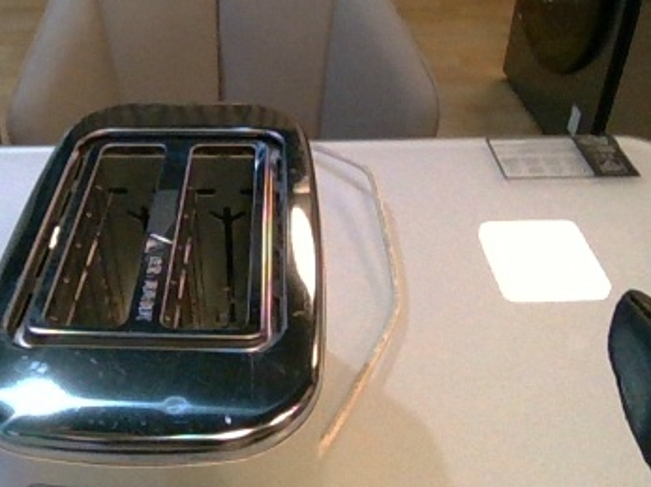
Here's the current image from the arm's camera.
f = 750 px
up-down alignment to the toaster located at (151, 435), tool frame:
15.9 centimeters down
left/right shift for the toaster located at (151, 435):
4.1 centimeters left
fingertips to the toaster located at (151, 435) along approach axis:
10.7 centimeters
